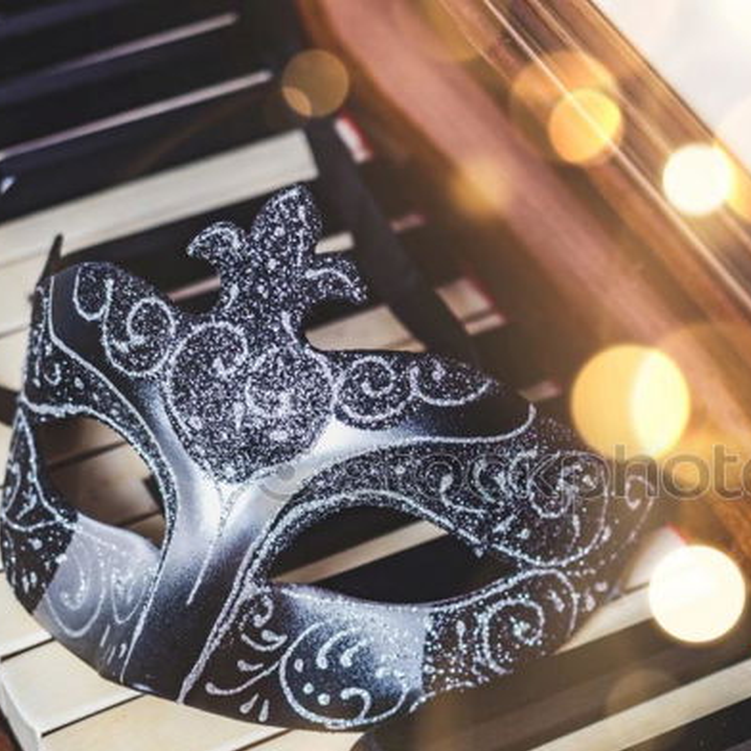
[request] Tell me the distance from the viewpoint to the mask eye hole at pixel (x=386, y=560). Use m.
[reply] 0.480
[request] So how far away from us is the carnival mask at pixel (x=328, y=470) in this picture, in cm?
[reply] 43.4
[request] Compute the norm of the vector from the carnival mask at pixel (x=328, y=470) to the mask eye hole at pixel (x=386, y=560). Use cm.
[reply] 5.1
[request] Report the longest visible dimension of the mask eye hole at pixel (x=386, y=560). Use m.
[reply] 0.053
